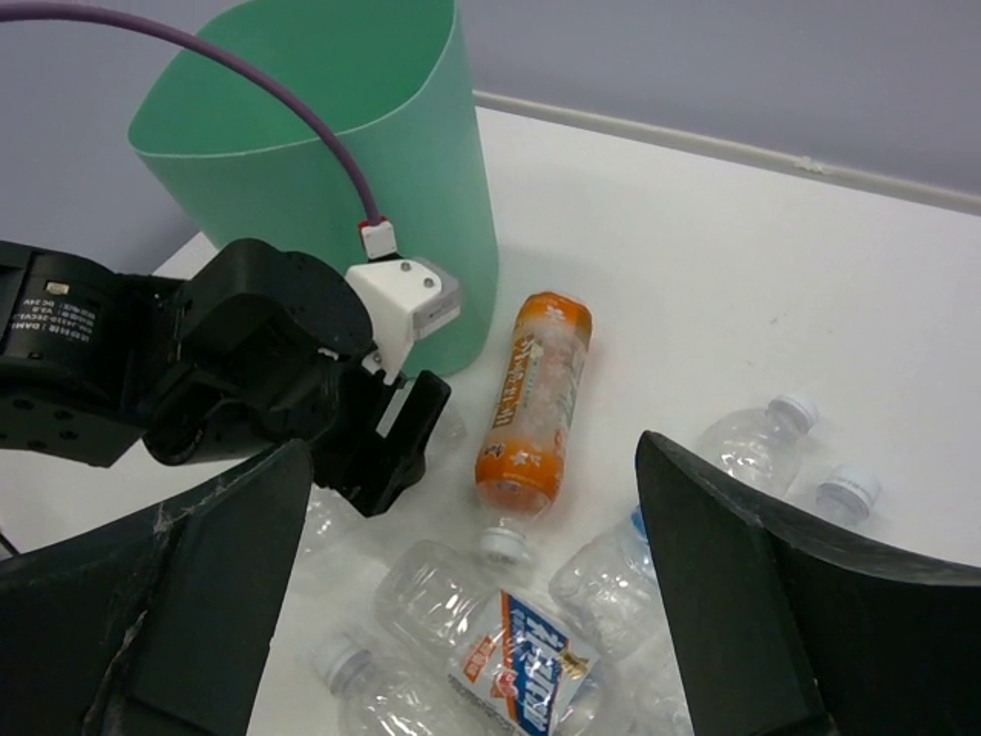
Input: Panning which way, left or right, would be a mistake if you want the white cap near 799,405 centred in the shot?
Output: left
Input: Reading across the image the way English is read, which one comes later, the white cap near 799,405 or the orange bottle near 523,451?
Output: the white cap
